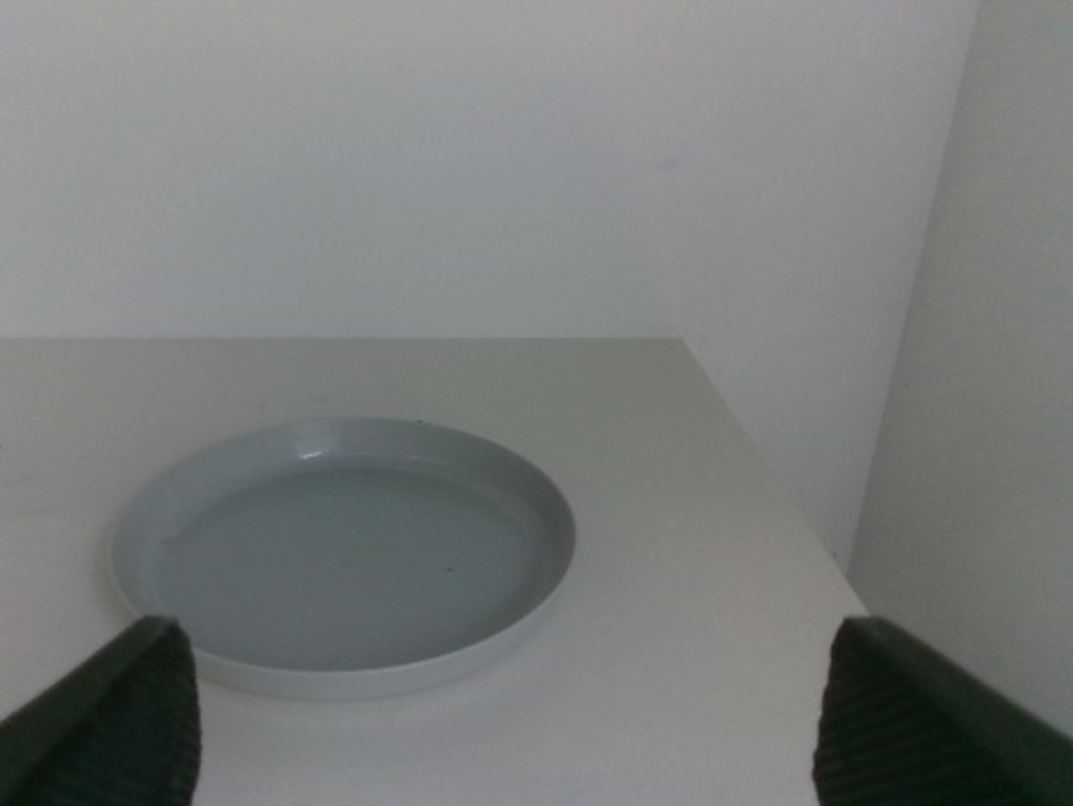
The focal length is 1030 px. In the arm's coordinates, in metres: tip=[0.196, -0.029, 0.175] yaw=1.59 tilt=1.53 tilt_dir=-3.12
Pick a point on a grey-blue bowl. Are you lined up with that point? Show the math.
Grey-blue bowl: at (343, 549)
Going straight down, the gripper lands: below the image
Gap right in the image ≈ -0.059 m
Gap up in the image ≈ 0.283 m
Image right, in the arm's axes = (cos(yaw), sin(yaw)) = (cos(1.59), sin(1.59)) = (-0.019, 1.000)
Image up, in the arm's axes = (-sin(yaw), cos(yaw)) = (-1.000, -0.019)
Move = gap right · image right + gap up · image up = -0.059 · (-0.019, 1.000) + 0.283 · (-1.000, -0.019) = (-0.282, -0.064) m
Target = tip + move = (0.196, -0.029) + (-0.282, -0.064) = (-0.086, -0.093) m
Length of the move = √((-0.282)² + (-0.064)²) = 0.289 m
Lined up (within 0.02 m)? 0.289 ≥ 0.02, so no
